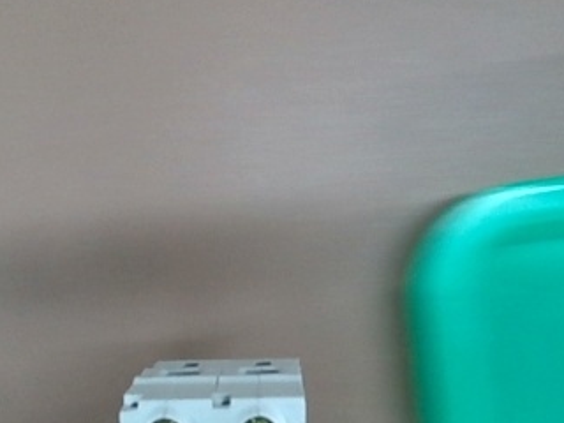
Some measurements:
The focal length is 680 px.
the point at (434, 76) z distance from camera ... 24.9 cm
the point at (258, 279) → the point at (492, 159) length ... 9.6 cm
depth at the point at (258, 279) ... 25.0 cm
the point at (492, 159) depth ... 25.0 cm
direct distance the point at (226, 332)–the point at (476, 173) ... 10.8 cm
